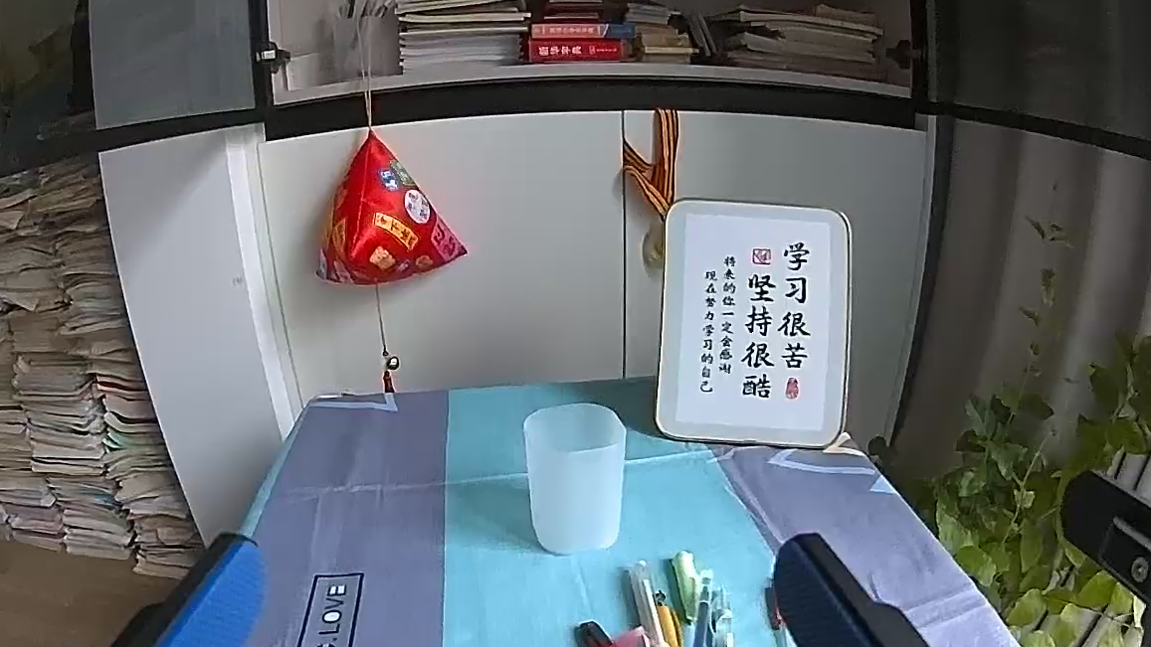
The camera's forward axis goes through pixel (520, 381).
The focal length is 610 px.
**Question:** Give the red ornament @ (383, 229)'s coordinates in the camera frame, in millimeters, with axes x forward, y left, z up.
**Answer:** (699, 172, 162)

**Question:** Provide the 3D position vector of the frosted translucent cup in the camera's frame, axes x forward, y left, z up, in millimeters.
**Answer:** (414, -30, -73)

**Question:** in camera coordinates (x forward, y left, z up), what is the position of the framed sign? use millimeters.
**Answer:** (565, -218, 1)

